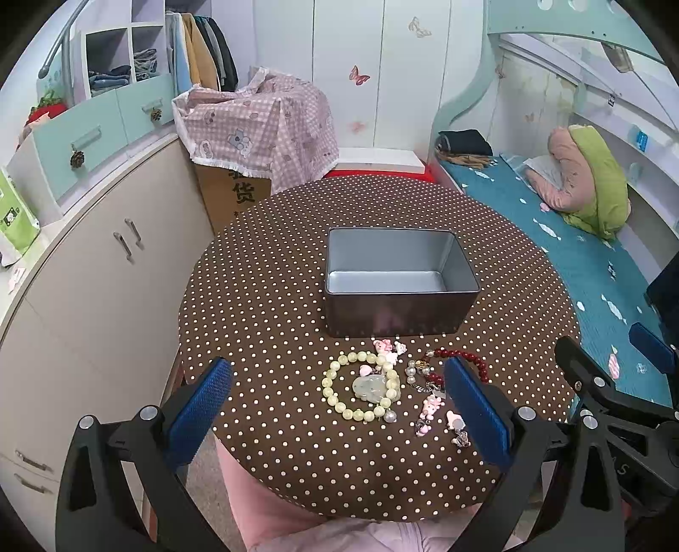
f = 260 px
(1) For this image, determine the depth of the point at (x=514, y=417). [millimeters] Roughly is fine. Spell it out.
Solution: sixty-two millimetres
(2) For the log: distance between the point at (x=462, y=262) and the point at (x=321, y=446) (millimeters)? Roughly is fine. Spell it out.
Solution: two hundred twenty-eight millimetres
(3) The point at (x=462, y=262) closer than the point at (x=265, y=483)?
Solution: no
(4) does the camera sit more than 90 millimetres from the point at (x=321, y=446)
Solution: yes
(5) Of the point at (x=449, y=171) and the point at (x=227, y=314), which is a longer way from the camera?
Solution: the point at (x=449, y=171)
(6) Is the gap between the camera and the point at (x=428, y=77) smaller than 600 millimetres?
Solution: no
